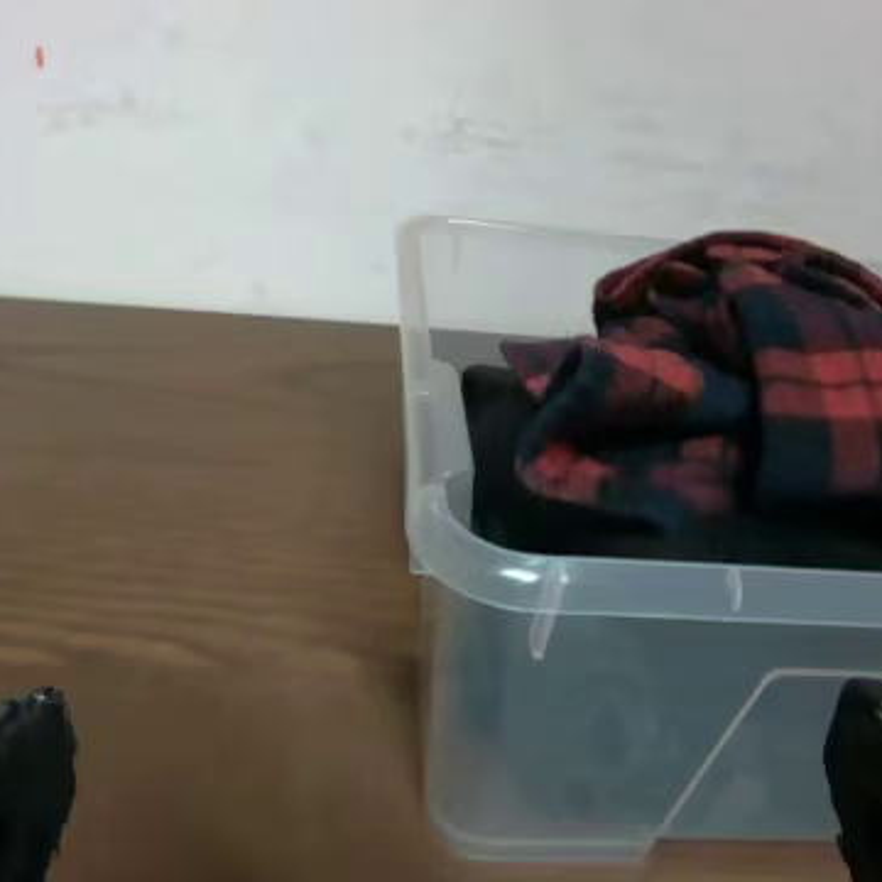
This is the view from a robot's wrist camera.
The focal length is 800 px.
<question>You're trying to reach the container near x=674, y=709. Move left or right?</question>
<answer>right</answer>
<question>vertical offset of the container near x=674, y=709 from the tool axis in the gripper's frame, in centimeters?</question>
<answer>8.9 cm down</answer>
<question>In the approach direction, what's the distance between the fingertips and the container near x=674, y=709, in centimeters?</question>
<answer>9.3 cm</answer>
